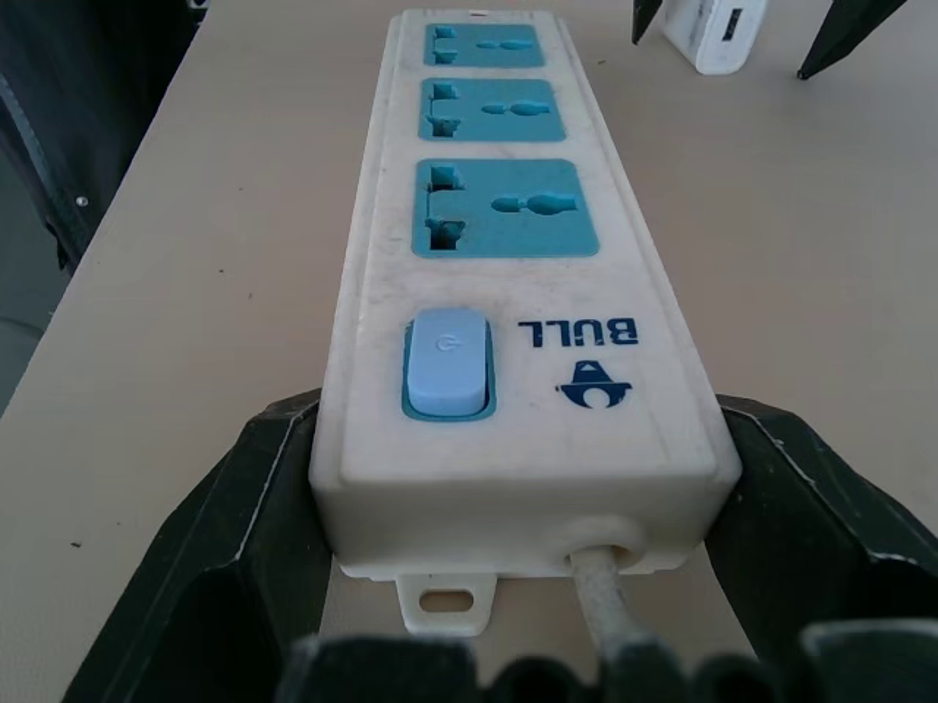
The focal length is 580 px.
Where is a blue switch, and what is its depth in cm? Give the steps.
Location: (447, 381)
Edge pixels: (408, 362), (485, 362)
Size in the image = 485 - 408 = 77 px
True size ≈ 1.0 cm
Distance = focal length · true size / size in the image = 580 · 1.0 / 77 = 7.5 cm
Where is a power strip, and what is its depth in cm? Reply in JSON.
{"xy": [519, 413], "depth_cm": 7.5}
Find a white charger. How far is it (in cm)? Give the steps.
Location: (714, 32)
Edge pixels: (667, 37), (755, 37)
Size in the image = 755 - 667 = 88 px
True size ≈ 3.5 cm
Distance = focal length · true size / size in the image = 580 · 3.5 / 88 = 23.1 cm
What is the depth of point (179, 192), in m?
0.180
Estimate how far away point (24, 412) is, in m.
0.124
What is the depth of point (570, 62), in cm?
15.5
